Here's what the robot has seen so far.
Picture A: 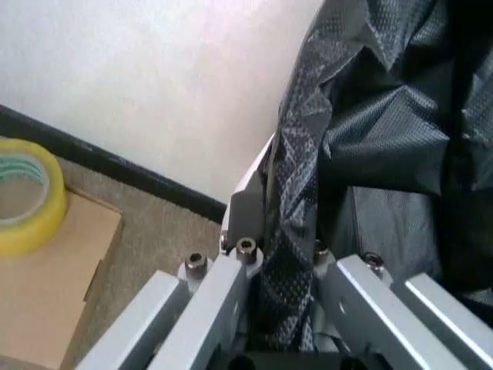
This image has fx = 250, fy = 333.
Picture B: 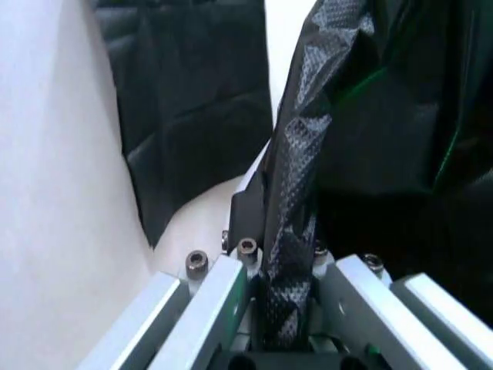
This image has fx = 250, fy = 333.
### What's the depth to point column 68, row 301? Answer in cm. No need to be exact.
about 34 cm

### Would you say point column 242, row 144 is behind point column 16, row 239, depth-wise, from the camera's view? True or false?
true

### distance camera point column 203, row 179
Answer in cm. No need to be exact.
about 44 cm

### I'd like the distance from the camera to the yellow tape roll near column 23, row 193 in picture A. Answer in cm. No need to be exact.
about 37 cm

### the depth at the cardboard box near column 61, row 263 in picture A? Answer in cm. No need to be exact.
about 36 cm

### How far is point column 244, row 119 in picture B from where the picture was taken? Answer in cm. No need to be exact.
about 46 cm

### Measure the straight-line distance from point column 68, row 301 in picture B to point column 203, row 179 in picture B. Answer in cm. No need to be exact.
about 24 cm

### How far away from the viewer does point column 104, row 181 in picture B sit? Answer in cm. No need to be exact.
about 35 cm

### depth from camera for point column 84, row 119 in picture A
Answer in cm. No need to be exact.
about 43 cm

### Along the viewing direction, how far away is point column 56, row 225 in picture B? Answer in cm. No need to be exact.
about 32 cm

